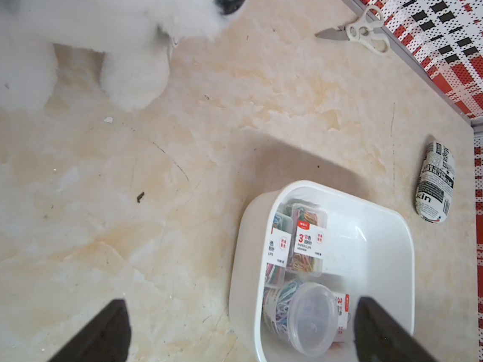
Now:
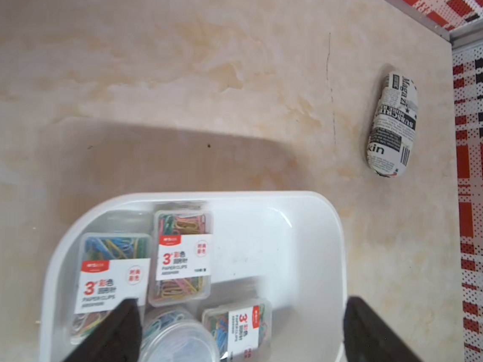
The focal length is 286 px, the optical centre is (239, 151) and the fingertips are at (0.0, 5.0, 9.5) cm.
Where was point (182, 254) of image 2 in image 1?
[309, 238]
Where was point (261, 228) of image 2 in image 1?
[346, 237]
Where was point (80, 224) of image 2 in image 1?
[284, 192]
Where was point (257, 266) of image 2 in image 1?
[341, 268]
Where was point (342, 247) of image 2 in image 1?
[413, 260]
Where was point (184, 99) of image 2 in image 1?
[307, 129]
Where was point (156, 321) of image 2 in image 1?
[291, 282]
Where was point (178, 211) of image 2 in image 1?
[306, 206]
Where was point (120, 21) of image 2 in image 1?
[279, 69]
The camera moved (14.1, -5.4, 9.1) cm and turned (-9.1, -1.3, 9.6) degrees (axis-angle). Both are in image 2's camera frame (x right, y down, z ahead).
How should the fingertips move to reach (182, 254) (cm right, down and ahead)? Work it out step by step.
Same point in image 1: (309, 238)
Lens distortion: small
With the camera's turn undone = (309, 238) rotated by (9.1, 1.3, -9.6) degrees = (323, 178)
Shift in x = 323 - 182 = 141 px
Pixels from centre = 323 - 239 = 84 px
Depth = (focal length * move right - pixels from centre * move ahead) / shift = (286 * 14.1 - 84 * 9.1) / 141 = (4032.6 - 764.4) / 141 = 3268.2 / 141 = 23.2 cm
Right of the camera ~ -4.6 cm
Down from the camera ~ 7.8 cm
Offset = (right, down, depth) - fingertips = (-4.6, 7.8, 23.2) - (0.0, 5.0, 9.5) = (-4.6, 2.8, 13.7) cm
Would closing now pinch that exact spot? no
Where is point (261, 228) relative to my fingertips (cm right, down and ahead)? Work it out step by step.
Same point in image 1: (346, 237)
Lens distortion: small
With the camera's turn undone = (346, 237) rotated by (9.1, 1.3, -9.6) degrees = (359, 171)
Shift in x = 359 - 261 = 98 px
Pixels from centre = 359 - 239 = 120 px
Depth = (focal length * move right - pixels from centre * move ahead) / shift = (286 * 14.1 - 120 * 9.1) / 98 = (4032.6 - 1092) / 98 = 2940.6 / 98 = 30.0 cm
Right of the camera ~ 2.3 cm
Down from the camera ~ 7.5 cm
Offset = (right, down, depth) - fingertips = (2.3, 7.5, 30.0) - (0.0, 5.0, 9.5) = (2.3, 2.5, 20.5) cm
Would closing now pinch that exact spot? no
